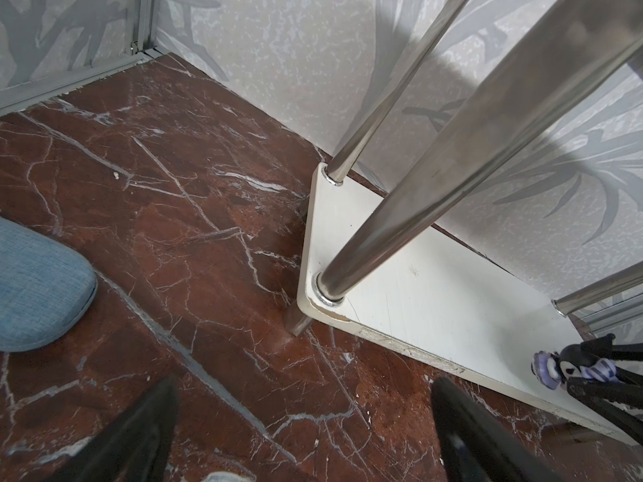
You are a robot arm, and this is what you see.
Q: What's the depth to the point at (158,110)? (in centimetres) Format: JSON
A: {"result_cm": 33.9}
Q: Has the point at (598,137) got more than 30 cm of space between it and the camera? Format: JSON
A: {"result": true}
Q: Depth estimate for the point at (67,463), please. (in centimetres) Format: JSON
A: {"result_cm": 5.8}
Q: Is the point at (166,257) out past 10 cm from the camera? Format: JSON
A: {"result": true}
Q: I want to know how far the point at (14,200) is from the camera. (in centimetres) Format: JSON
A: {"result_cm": 19.2}
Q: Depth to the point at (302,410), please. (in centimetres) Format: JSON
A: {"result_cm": 22.1}
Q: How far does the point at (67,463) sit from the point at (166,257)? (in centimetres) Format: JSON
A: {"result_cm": 19.5}
